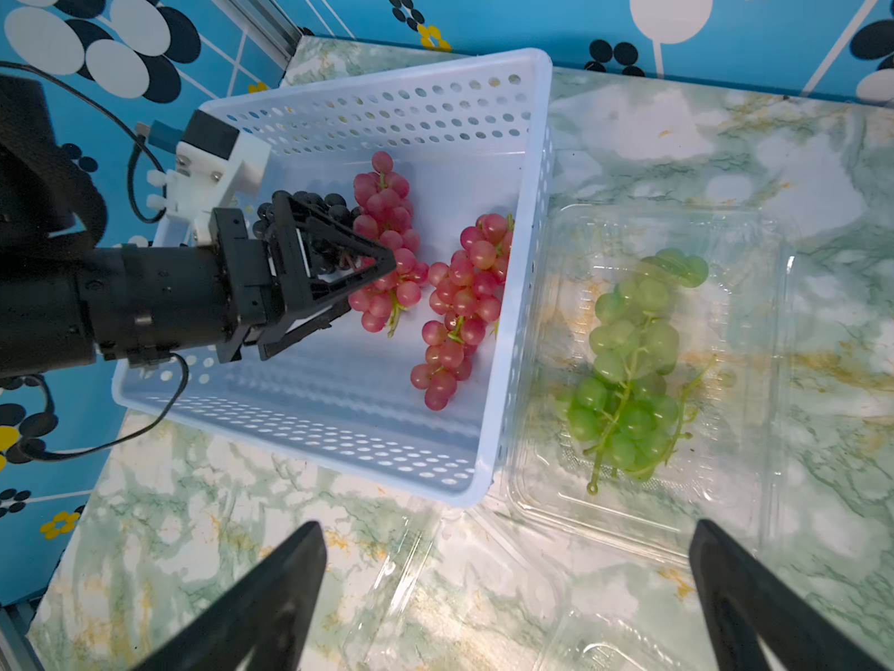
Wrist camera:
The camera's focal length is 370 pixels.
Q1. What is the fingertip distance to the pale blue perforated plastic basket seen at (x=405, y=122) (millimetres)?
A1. It measures 308 mm.

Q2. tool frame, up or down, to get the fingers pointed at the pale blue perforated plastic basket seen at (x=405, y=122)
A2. You'd move up.

